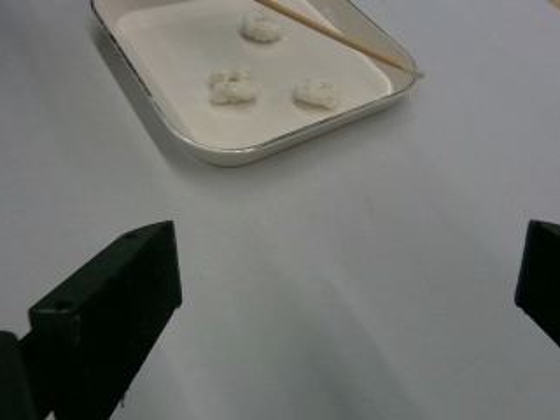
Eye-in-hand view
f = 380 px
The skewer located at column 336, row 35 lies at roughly 25.0 cm from the camera.
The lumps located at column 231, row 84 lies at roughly 19.8 cm from the camera.
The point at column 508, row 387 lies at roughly 14.1 cm from the camera.
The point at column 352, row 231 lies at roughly 17.3 cm from the camera.
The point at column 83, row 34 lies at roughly 22.5 cm from the camera.
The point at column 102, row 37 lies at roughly 22.6 cm from the camera.
